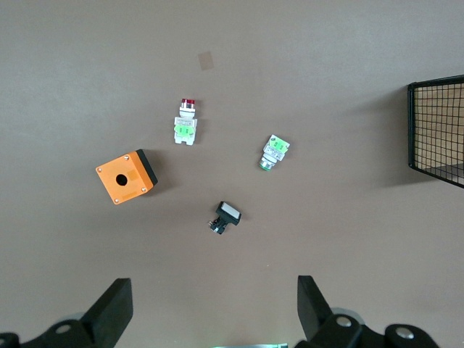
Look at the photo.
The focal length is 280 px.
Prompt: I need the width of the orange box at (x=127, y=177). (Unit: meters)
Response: Around 0.085 meters.

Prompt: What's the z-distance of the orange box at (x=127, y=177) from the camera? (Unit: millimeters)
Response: Around 505 millimeters.

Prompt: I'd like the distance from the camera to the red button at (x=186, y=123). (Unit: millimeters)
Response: Around 514 millimeters.

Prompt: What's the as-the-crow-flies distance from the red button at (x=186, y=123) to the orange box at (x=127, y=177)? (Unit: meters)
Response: Around 0.144 meters.

